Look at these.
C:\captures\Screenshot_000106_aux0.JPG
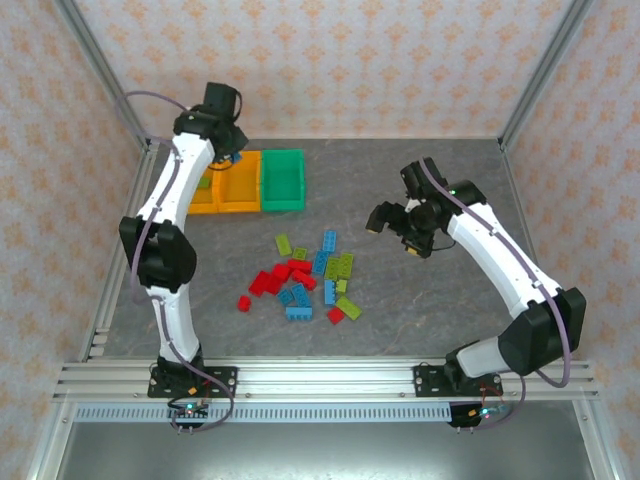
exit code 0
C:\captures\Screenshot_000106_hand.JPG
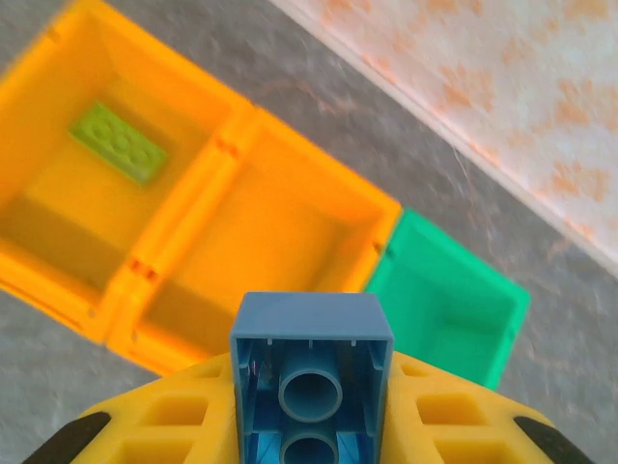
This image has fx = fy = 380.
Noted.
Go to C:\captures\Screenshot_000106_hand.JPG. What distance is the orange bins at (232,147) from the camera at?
around 9.3in
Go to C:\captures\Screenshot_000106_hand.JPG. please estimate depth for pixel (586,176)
around 13.8in
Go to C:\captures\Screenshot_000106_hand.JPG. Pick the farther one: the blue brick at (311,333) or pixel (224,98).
pixel (224,98)
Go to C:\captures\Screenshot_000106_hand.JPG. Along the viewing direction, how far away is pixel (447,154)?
around 14.7in
